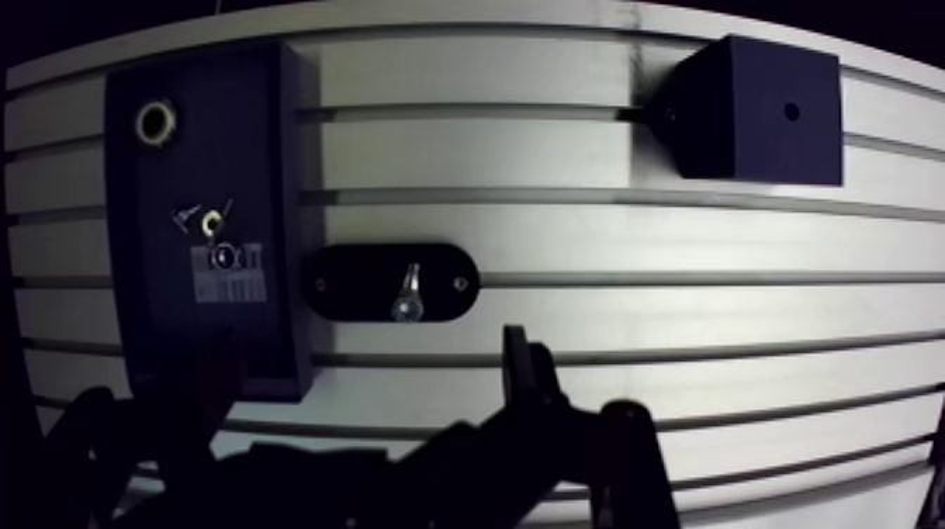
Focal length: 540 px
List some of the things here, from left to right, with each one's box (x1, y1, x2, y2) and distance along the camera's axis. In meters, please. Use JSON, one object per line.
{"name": "round metal ring", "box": [135, 100, 177, 148], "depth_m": 0.291}
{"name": "round metal ring", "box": [201, 210, 224, 239], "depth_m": 0.305}
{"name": "black oval plate", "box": [302, 243, 481, 322], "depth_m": 0.308}
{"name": "silver metal lever", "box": [391, 263, 423, 322], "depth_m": 0.271}

